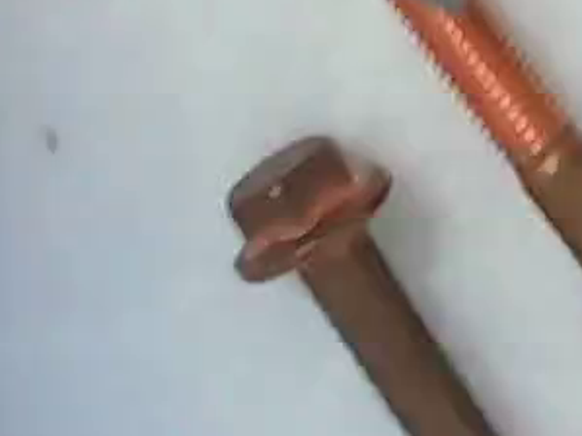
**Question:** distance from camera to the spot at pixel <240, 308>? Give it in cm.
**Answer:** It's roughly 21.0 cm from the lens.

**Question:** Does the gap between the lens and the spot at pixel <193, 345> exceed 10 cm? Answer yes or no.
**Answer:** yes

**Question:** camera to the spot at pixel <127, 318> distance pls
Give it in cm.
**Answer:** 21.2 cm, roughly.

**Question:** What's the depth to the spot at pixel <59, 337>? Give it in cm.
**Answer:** It's roughly 21.3 cm from the lens.

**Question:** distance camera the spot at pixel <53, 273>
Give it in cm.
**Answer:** Approximately 21.4 cm.

